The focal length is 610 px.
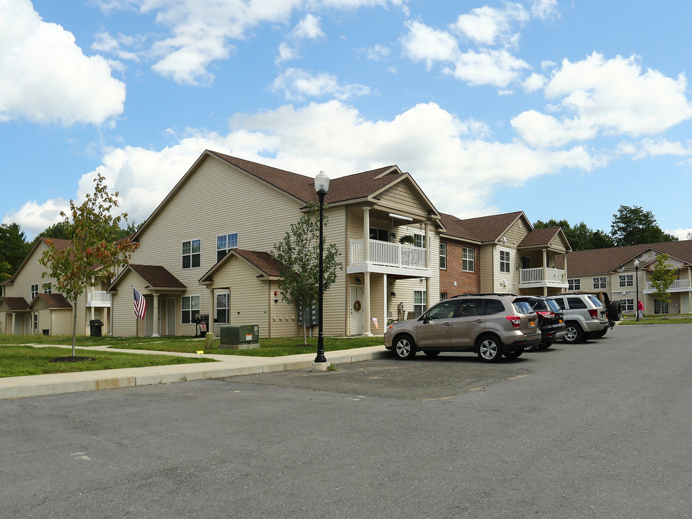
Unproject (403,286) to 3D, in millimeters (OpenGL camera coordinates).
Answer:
(2927, -1381, -31131)

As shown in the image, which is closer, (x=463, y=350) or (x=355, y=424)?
(x=355, y=424)

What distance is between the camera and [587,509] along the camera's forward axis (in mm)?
4526

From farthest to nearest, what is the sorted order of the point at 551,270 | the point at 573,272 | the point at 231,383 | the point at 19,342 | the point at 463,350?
the point at 573,272 > the point at 551,270 > the point at 19,342 > the point at 463,350 > the point at 231,383

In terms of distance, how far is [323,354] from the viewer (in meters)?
14.9

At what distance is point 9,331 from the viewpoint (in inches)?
2046

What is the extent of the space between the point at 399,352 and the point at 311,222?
690cm

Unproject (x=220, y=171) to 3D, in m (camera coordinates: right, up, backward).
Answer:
(-6.55, 4.62, -31.72)

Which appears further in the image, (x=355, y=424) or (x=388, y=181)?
(x=388, y=181)

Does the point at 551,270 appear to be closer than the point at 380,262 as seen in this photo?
No

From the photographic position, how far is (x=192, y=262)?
32866mm

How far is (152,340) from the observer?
26270 mm

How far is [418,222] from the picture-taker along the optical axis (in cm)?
3074

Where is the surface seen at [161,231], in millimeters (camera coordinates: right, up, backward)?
(-10773, 1660, -35263)

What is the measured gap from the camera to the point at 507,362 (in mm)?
16104

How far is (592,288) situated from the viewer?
6998cm

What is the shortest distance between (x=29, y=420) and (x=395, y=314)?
2347 centimetres

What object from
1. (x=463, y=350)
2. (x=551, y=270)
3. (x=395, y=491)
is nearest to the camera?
(x=395, y=491)

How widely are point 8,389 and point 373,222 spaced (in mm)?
20836

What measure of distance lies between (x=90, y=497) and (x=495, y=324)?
41.6 feet

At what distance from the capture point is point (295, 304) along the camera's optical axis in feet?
72.5

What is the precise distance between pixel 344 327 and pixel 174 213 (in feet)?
44.3

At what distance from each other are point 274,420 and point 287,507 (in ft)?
11.1
